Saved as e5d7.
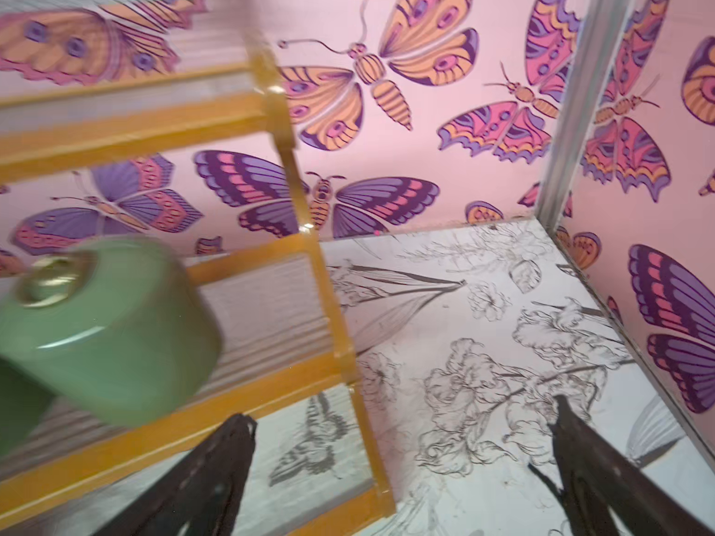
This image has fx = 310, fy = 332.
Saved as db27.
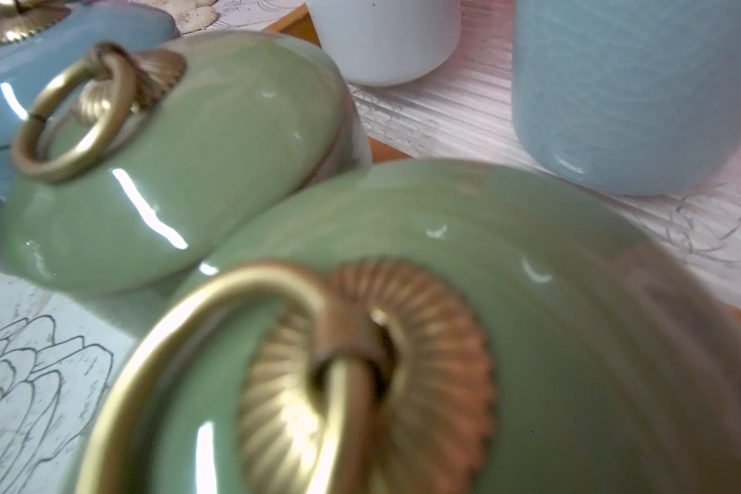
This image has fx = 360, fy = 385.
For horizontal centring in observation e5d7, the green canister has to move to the right.
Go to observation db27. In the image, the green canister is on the right.
